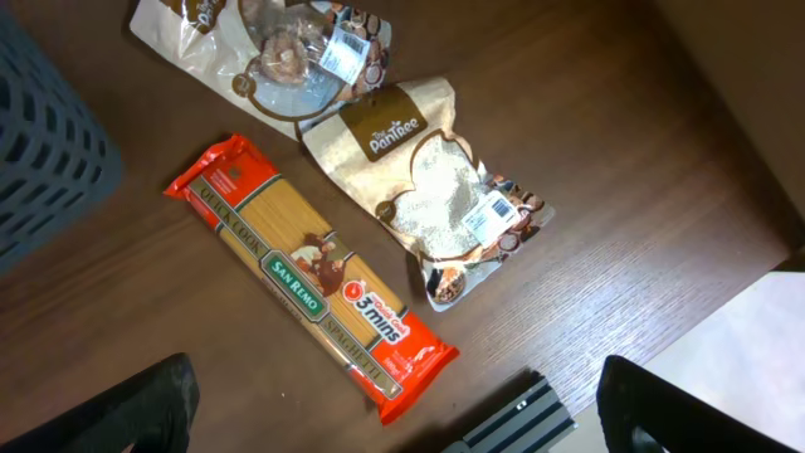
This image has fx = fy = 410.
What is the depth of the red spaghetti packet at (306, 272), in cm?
39.5
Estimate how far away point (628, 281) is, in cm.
44.2
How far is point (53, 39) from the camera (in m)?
0.42
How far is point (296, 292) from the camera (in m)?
0.38
